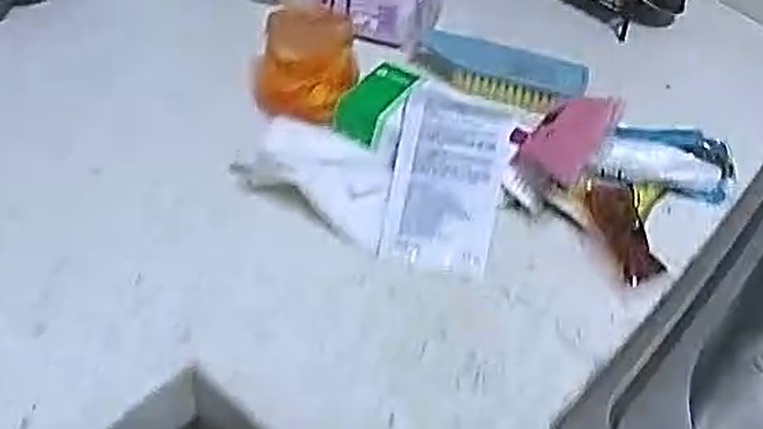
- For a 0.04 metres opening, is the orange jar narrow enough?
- nope
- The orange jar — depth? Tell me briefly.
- About 0.474 metres from the camera.
